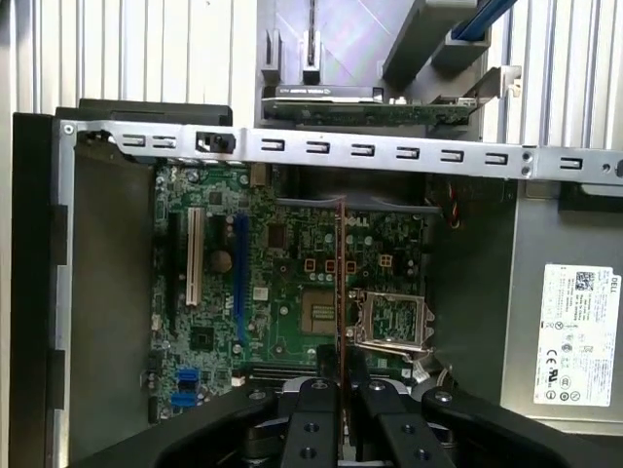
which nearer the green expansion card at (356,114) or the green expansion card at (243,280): green expansion card at (356,114)
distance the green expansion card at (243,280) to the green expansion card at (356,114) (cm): 17.2
